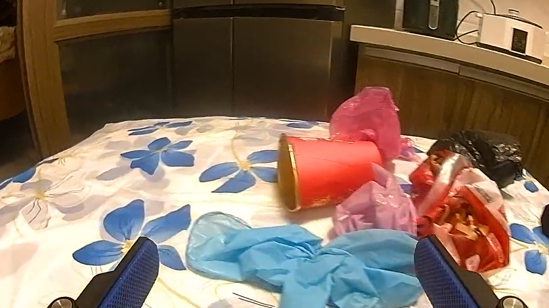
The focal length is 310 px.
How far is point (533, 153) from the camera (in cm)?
70.3
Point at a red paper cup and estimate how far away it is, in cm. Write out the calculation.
Pixel: (317, 172)
Edge pixels: (326, 204), (331, 140)
Apparent size = √((331 - 326)² + (204 - 140)²) = 64 px
Physical size ≈ 5.5 cm
Distance = focal length · physical size / apparent size = 310 · 5.5 / 64 = 26.6 cm
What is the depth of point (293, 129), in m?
0.461
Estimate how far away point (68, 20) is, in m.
0.807
